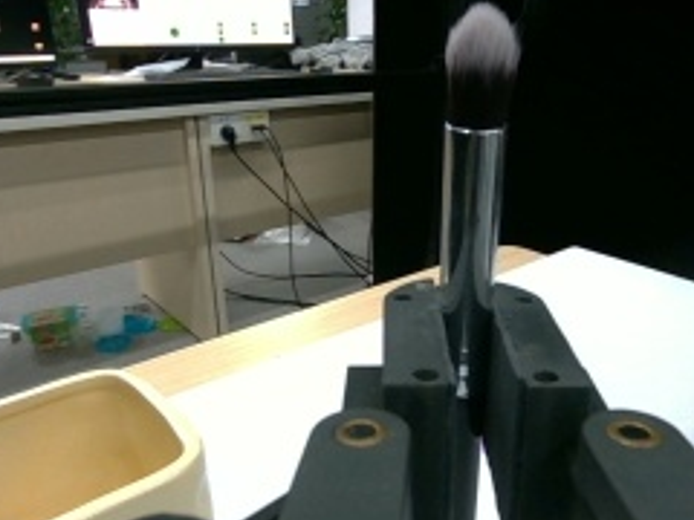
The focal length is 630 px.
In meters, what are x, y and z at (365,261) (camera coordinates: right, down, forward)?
(0.067, 0.006, 2.068)

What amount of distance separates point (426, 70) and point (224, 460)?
117.9 centimetres

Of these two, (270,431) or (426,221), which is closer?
(270,431)

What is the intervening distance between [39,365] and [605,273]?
67.71 inches

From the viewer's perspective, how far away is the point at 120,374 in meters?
0.252

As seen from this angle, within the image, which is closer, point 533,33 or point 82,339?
point 533,33

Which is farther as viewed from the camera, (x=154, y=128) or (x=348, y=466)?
(x=154, y=128)

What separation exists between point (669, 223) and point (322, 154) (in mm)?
989

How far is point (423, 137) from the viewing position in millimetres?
1483

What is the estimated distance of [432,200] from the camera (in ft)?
5.108

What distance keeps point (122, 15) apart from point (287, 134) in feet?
1.705

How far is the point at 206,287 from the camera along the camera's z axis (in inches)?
70.44

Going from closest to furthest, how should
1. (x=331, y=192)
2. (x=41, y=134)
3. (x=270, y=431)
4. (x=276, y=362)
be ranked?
(x=270, y=431), (x=276, y=362), (x=41, y=134), (x=331, y=192)

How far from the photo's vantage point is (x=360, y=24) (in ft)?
8.458

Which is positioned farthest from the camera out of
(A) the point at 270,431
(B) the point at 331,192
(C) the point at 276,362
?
(B) the point at 331,192

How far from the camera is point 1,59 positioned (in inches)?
66.42

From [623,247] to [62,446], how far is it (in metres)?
1.194

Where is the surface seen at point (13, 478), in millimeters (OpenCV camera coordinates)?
(-124, 82, 242)

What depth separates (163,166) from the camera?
1.620 metres

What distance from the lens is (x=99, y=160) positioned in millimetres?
1538

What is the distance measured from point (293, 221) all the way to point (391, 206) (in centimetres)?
39.6

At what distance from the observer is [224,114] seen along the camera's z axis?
5.313 feet

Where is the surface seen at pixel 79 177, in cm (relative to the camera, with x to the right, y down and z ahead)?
(-61.5, -18.9, 152.9)
